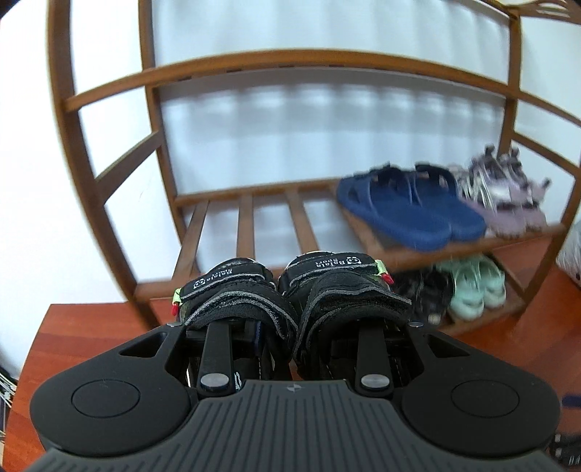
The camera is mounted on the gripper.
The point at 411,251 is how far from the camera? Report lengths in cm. Looks like 28.1 cm.
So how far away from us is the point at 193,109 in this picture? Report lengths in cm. Maybe 35.5 cm.
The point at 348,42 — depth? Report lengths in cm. The point at 348,42 sits about 31.3 cm away.
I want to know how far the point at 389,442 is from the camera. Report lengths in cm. Looks like 4.0 cm.
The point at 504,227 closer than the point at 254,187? Yes.
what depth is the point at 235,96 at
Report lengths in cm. Maybe 35.8 cm.
